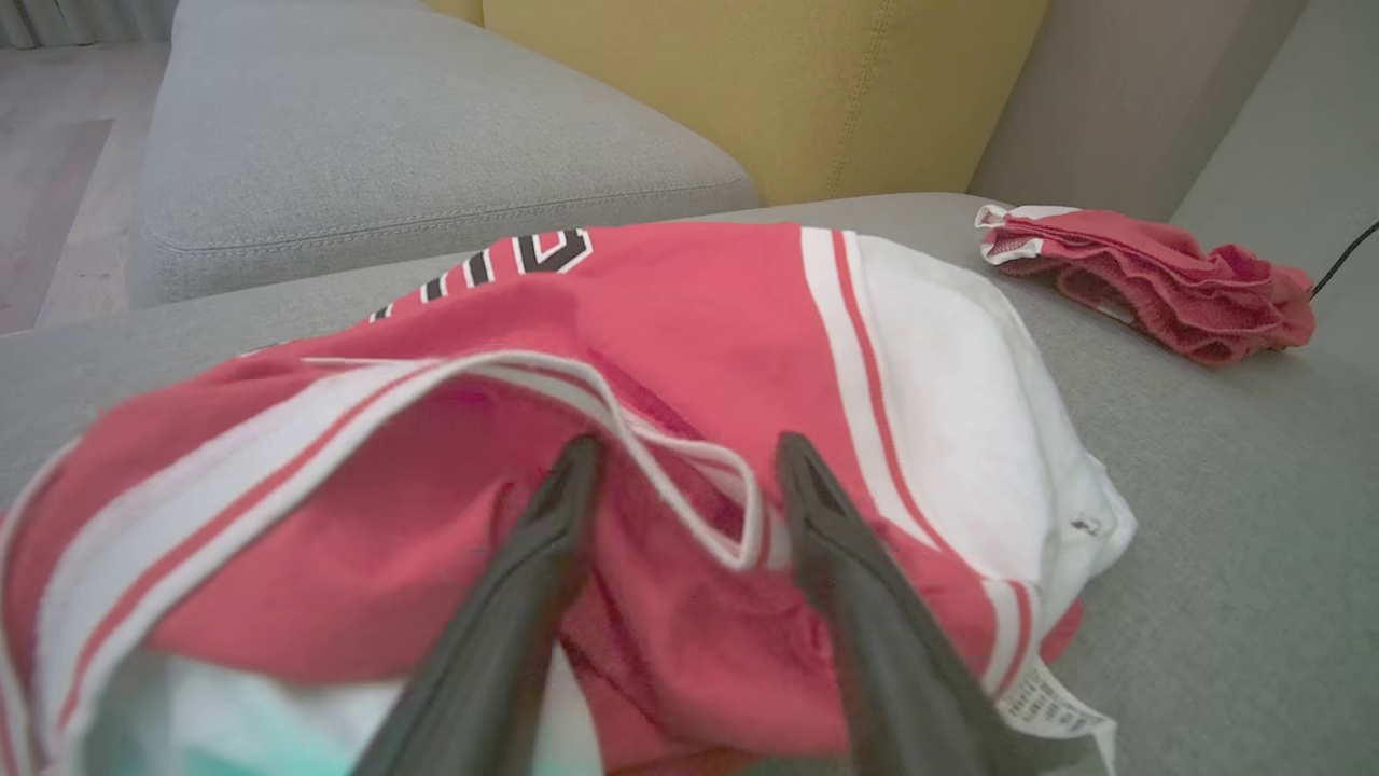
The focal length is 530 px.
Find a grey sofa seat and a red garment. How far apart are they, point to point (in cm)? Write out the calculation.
Grey sofa seat: at (371, 138), depth ≈ 40.1 cm
Red garment: at (1219, 303), depth ≈ 24.6 cm
Offset across the image ≈ 53.3 cm
Depth offset = 40.1 - 24.6 = 15.5 cm
Distance = √(offset across the image² + depth offset²) = √(53.3² + 15.5²) = 55.5 cm
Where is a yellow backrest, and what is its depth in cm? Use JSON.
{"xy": [845, 89], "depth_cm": 52.1}
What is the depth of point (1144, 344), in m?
0.27
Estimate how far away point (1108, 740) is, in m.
0.12
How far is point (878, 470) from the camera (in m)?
0.12
